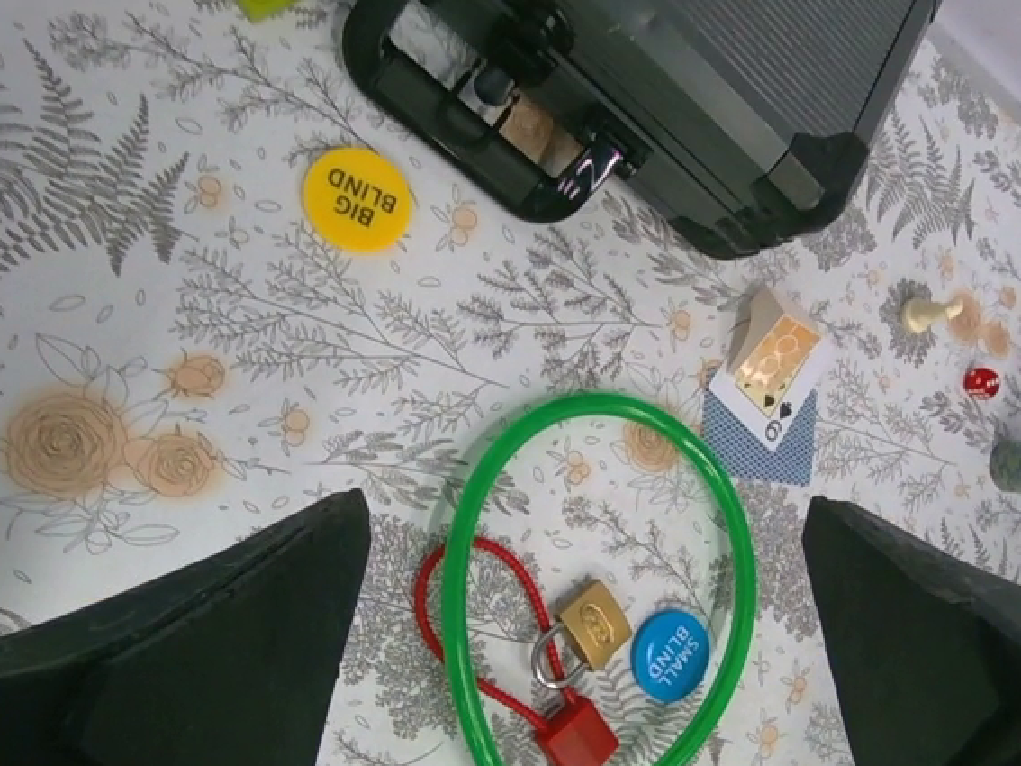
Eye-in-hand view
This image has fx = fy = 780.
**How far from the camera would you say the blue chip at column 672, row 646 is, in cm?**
approx. 43.4 centimeters

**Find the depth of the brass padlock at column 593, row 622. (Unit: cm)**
approx. 40.3 centimeters

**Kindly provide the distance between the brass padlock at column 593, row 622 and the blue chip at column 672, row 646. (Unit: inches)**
approx. 2.3 inches

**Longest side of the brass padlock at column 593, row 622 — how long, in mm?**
approx. 57 millimeters

